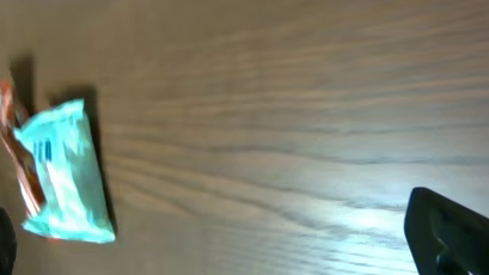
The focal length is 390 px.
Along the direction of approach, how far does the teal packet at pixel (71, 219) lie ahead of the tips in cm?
The teal packet: 17.6 centimeters.
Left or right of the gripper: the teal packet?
left
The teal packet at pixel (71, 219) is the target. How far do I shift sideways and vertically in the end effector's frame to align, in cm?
You'd move 10.8 centimeters to the left and 16.3 centimeters down.
